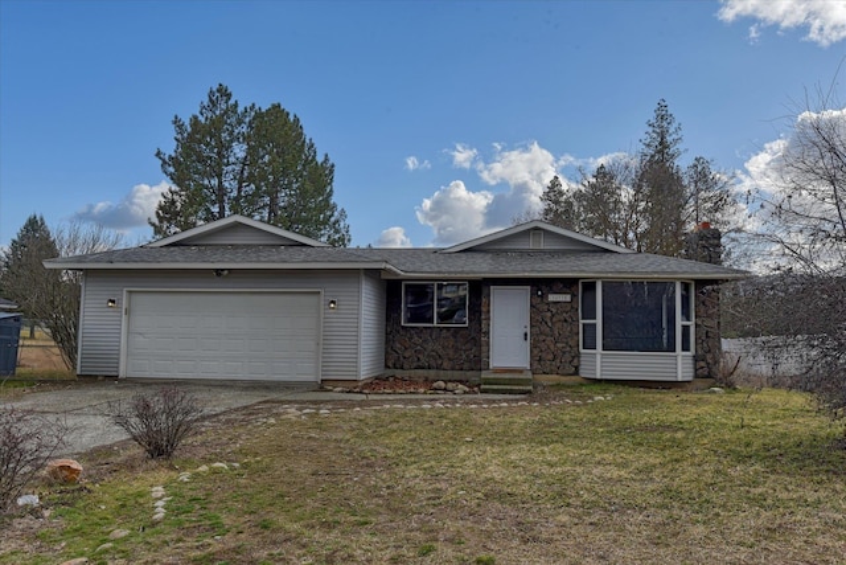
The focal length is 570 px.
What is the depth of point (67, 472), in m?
4.492
